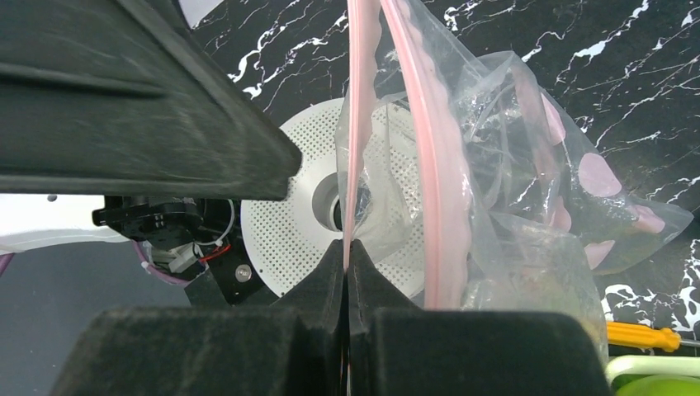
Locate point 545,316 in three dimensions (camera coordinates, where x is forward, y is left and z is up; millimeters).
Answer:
(34, -18, -11)

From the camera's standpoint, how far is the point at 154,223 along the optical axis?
29.4 cm

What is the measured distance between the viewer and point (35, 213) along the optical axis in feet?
0.905

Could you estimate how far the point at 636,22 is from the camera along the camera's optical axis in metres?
0.341

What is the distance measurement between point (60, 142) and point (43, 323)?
553 mm

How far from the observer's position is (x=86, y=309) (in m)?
0.453

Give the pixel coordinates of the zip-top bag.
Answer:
(495, 190)

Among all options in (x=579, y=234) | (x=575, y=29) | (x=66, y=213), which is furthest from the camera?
(x=575, y=29)

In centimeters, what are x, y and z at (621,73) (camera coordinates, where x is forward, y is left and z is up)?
(33.5, -25.6, 12.1)

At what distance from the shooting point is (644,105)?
0.324 m

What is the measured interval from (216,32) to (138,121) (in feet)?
1.604

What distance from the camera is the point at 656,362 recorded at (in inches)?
8.47

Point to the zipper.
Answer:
(357, 124)

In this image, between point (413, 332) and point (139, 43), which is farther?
point (139, 43)

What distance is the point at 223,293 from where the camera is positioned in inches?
15.59

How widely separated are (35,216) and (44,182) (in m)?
0.277

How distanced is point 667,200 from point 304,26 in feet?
1.392

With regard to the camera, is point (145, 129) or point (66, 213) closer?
point (145, 129)

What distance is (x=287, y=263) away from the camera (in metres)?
0.315
